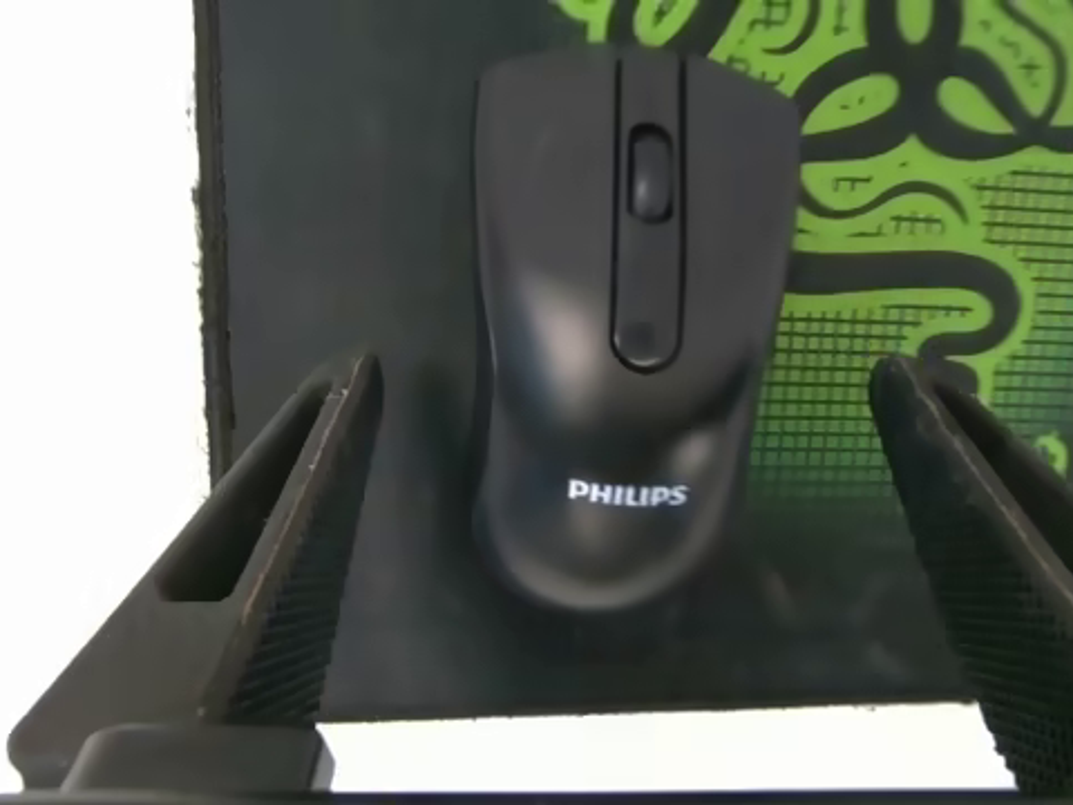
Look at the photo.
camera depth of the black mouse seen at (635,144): 11.8 centimetres
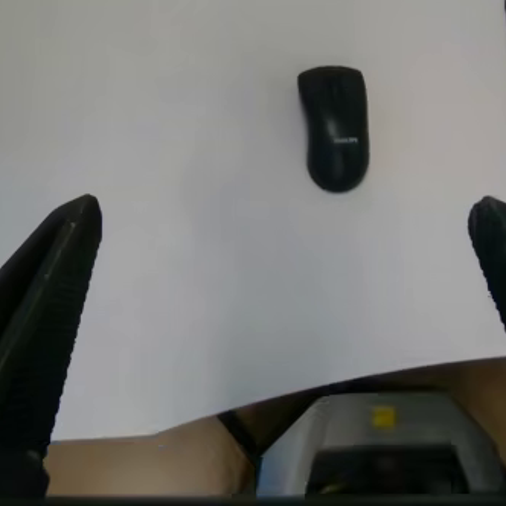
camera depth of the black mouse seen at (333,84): 41.5 centimetres
